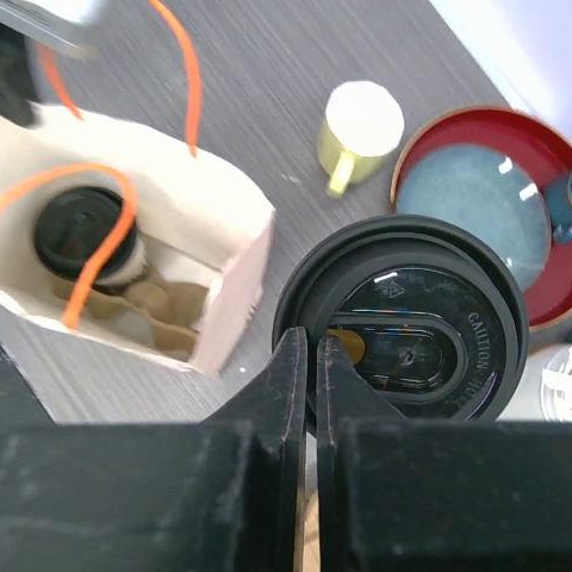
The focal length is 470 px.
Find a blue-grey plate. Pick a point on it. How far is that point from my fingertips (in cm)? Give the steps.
Where the fingertips would meet: at (312, 341), depth ≈ 14.9 cm
Blue-grey plate: at (471, 187), depth ≈ 60.3 cm
Ahead = object depth - fingertip depth = 60.3 - 14.9 = 45.4 cm
Right of the fingertips ≈ 19.7 cm
Down from the fingertips ≈ -14.4 cm
Straight-line distance = √(ahead² + right² + down²) = √(45.4² + 19.7² + (-14.4)²) = 51.5 cm
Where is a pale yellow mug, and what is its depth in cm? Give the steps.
Position in the image: (362, 125)
Opposite edges: (321, 163), (390, 94)
Span in the image = √((390 - 321)² + (163 - 94)²) = 98 px
True span ≈ 10.7 cm
Distance from the camera = focal length · true span / span in the image = 470 · 10.7 / 98 = 51.3 cm
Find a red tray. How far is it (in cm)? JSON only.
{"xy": [514, 134], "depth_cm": 63.9}
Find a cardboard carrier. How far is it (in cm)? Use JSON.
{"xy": [204, 196], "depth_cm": 35.0}
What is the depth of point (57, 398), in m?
0.50
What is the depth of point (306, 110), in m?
0.60
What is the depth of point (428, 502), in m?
0.03
